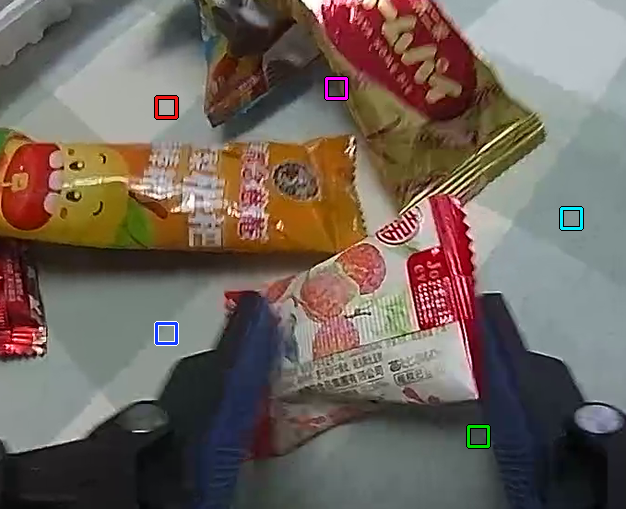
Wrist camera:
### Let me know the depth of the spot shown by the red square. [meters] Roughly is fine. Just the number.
0.21

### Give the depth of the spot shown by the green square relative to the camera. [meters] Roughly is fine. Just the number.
0.14

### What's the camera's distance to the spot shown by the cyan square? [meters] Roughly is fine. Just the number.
0.16

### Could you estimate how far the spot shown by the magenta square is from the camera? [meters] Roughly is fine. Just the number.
0.20

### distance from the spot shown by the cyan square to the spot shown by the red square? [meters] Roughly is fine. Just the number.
0.15

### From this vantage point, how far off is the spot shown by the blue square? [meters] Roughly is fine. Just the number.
0.17

